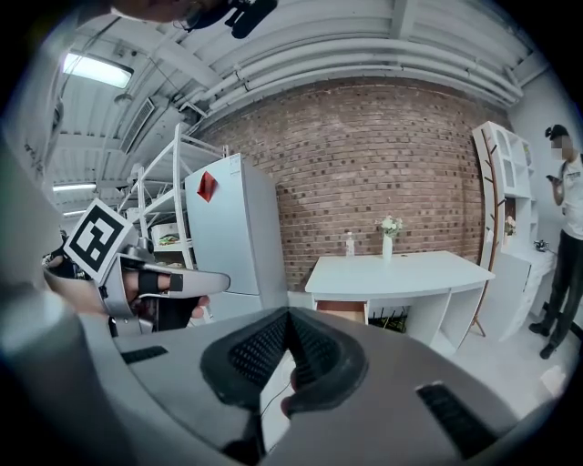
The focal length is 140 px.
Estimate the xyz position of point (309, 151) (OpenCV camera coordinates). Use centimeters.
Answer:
(16.3, -77.1, 111.0)

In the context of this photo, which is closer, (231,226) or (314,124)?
(231,226)

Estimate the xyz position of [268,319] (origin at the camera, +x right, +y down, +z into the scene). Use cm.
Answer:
(-1.6, 5.8, 9.0)

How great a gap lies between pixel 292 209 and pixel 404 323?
152.8 cm

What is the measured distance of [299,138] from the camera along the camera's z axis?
111.2 centimetres

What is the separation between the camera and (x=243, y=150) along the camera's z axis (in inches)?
50.85

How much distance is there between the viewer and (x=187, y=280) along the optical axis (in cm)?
12.3

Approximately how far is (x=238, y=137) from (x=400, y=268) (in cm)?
193.4

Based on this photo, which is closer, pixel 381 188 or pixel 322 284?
pixel 322 284

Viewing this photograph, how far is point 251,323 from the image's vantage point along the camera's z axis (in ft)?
0.26

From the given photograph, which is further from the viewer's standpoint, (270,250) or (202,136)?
(202,136)

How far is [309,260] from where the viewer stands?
1283 millimetres

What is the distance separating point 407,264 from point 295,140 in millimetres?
1383

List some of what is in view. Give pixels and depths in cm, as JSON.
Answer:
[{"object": "desk", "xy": [411, 272], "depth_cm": 68.7}]

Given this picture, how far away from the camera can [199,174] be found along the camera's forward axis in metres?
0.75

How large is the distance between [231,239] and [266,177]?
55.7 centimetres

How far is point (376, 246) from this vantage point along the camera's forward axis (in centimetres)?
108.0

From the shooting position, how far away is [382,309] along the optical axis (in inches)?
42.27
